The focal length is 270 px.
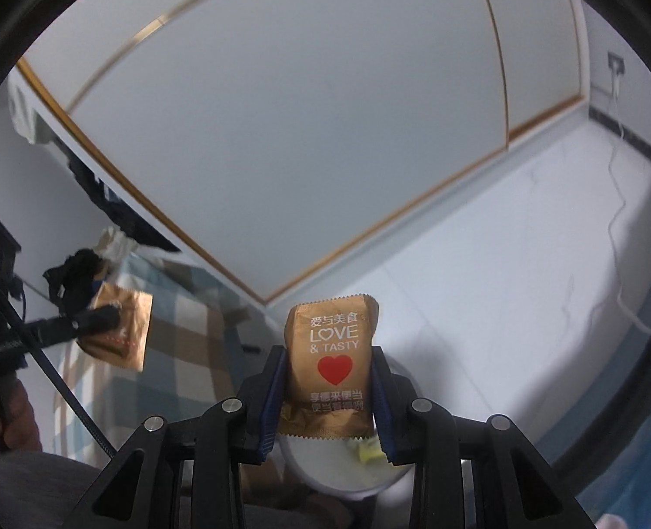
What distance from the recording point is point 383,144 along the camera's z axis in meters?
0.452

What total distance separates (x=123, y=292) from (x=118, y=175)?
9.54 inches

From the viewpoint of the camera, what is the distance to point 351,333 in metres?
0.117

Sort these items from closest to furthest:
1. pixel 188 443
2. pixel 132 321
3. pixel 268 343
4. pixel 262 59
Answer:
1. pixel 188 443
2. pixel 132 321
3. pixel 262 59
4. pixel 268 343

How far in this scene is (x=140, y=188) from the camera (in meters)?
0.321

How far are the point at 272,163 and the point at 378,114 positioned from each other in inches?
7.90

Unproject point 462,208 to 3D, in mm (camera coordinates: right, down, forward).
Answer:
(381, -163, 673)

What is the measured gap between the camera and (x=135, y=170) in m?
0.300

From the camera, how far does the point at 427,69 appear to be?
36.6 cm

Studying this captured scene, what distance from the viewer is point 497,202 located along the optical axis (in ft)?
2.087

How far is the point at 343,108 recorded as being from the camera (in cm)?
37.8

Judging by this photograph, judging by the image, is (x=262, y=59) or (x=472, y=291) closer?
(x=262, y=59)

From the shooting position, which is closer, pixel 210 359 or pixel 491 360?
pixel 210 359

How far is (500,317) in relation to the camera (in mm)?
482

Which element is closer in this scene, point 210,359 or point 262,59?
point 262,59

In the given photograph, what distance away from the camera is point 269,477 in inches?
8.54

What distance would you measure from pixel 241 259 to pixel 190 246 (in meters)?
0.105

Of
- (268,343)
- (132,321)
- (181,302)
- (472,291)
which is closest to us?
(132,321)

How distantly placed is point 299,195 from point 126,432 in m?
0.438

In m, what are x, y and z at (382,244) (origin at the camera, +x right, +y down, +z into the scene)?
(0.134, -0.049, 0.629)

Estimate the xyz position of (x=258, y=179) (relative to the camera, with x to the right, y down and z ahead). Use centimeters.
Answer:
(-10.7, -13.6, 40.6)

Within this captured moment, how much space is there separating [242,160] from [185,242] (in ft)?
0.555

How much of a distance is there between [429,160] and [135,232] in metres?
0.654
